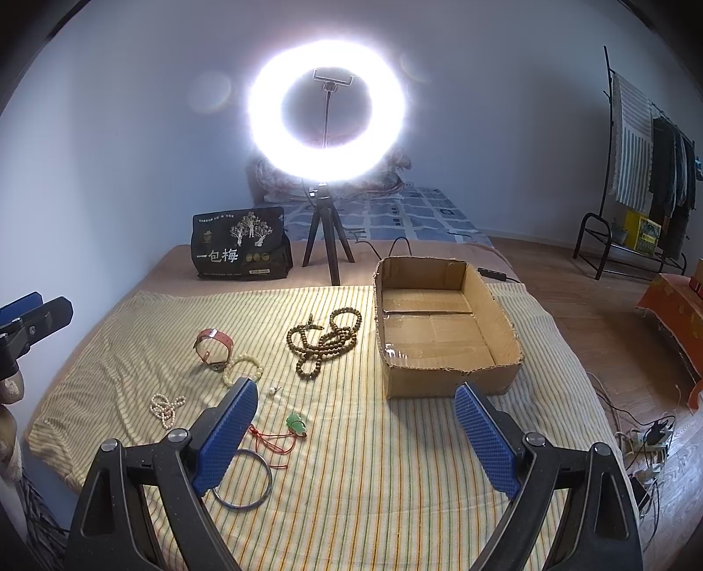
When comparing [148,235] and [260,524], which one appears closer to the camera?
[260,524]

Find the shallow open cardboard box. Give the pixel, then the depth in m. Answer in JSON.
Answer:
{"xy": [444, 334], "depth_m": 0.388}

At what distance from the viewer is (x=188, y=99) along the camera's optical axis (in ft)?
1.963

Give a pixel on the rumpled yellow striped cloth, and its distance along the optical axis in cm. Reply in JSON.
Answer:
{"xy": [374, 483], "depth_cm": 21.8}

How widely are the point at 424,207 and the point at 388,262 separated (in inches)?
31.48

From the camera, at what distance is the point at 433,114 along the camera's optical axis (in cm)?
132.6

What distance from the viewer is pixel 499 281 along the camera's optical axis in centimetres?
52.6

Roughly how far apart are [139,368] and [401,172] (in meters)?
1.244

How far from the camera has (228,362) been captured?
34.6 cm

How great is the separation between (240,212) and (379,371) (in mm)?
434

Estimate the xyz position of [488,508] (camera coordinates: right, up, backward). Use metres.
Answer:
(0.129, -0.195, -0.180)

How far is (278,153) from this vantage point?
16.22 inches

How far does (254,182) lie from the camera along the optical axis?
1186 millimetres

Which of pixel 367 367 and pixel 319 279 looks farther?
pixel 319 279

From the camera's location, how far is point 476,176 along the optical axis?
151.2 centimetres

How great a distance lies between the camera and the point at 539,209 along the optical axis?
1.542m

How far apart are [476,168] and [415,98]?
60.3 cm

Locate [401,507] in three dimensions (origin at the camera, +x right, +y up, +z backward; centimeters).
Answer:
(4.4, -18.6, -19.5)
